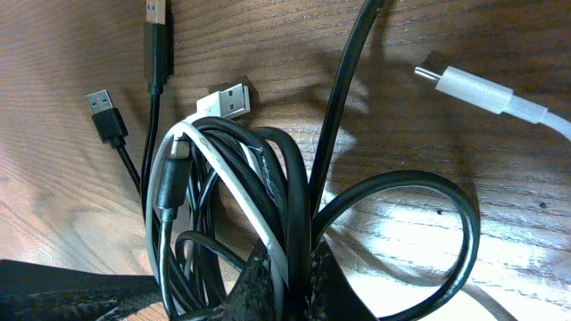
- Give the depth of the spot at pixel (107, 166) relative to the camera.
[1] 10 cm
[2] 22 cm
- 2
- Depth estimate for the white USB plug at (227, 101), please.
[1] 19 cm
[2] 28 cm
[3] 12 cm
[4] 42 cm
- 3
- Could you check which is nearer to the camera, the spot at pixel (564, 102) or the spot at pixel (401, 271)?
[1] the spot at pixel (401, 271)
[2] the spot at pixel (564, 102)
- 2
- Less than 20 cm from the camera: is that where the spot at pixel (237, 220) is?
[1] No
[2] Yes
- 2
- If you measured straight from the white USB plug at (227, 101) to the white small plug at (464, 89) with a ruler, what would you get?
[1] 9 cm
[2] 2 cm
[3] 4 cm
- 1
- What depth does the camera see the spot at pixel (290, 228) at?
[1] 16 cm
[2] 7 cm
[3] 25 cm
[4] 11 cm
- 2
- What distance is the white small plug at (464, 89) from the camera at?
[1] 5 cm
[2] 8 cm
[3] 14 cm
[4] 3 cm
- 2
- What's the camera's distance to the spot at pixel (87, 194)?
[1] 17 cm
[2] 25 cm
- 2
